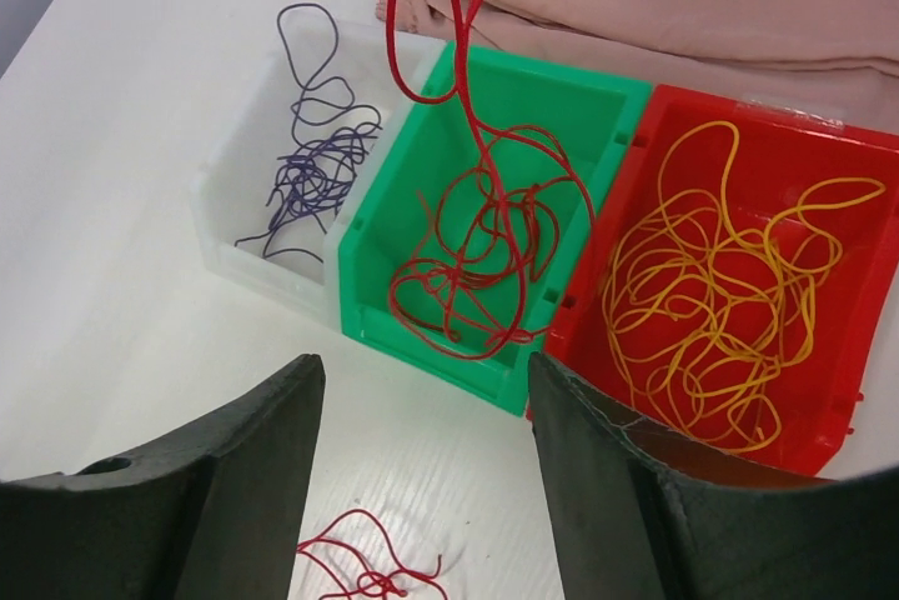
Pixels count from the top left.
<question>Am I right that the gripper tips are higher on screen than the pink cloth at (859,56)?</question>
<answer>no</answer>
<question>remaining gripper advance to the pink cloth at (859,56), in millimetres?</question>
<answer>216</answer>
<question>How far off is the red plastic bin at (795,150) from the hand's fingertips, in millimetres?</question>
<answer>222</answer>
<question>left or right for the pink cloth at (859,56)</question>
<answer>right</answer>
